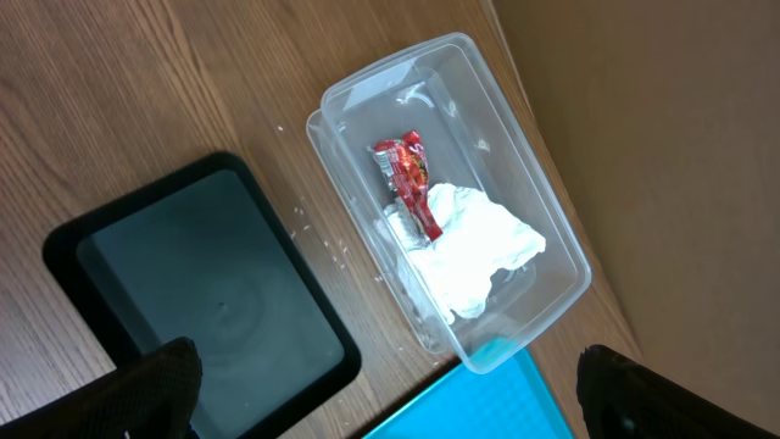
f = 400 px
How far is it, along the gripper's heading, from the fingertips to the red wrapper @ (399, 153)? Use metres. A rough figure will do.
about 0.38 metres
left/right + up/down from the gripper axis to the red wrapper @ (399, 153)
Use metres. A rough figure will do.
0.01 metres to the right and 0.06 metres down
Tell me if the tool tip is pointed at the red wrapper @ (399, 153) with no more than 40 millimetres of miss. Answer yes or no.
no
